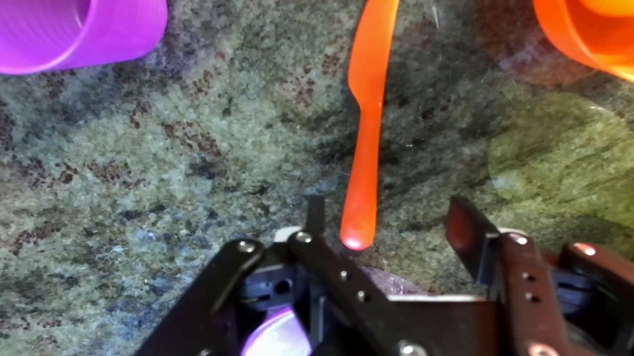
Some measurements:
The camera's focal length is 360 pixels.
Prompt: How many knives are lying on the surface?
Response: Just one knife.

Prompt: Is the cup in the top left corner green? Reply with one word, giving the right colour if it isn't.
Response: Purple

Prompt: how about the spot at pixel (368,109), is it farther than 0.1m from the camera
True or false?
Response: true

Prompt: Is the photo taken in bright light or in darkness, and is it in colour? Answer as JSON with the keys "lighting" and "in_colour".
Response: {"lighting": "bright", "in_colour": true}

